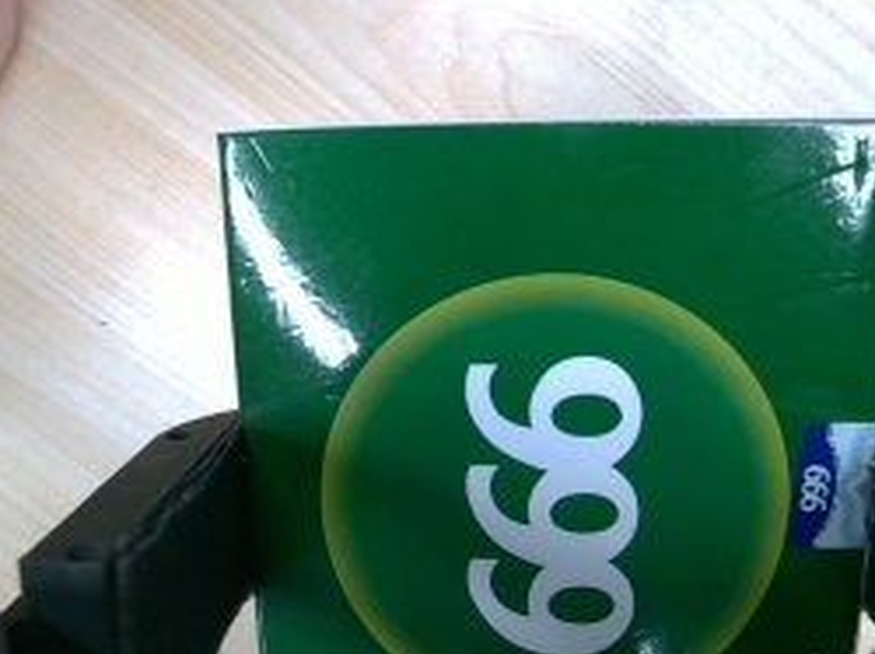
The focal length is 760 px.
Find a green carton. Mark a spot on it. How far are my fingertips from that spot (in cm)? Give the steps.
Where the fingertips would meet: at (538, 449), depth ≈ 11.2 cm
Green carton: at (565, 309), depth ≈ 8.1 cm
Forward = object depth - fingertip depth = 8.1 - 11.2 = -3.1 cm
Right of the fingertips ≈ 0.0 cm
Down from the fingertips ≈ -1.7 cm
Distance = sqrt(forward^2 + right^2 + down^2) = sqrt((-3.1)^2 + 0.0^2 + (-1.7)^2) = 3.5 cm
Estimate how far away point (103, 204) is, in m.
0.201
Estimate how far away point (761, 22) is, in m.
0.185
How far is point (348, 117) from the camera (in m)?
0.194
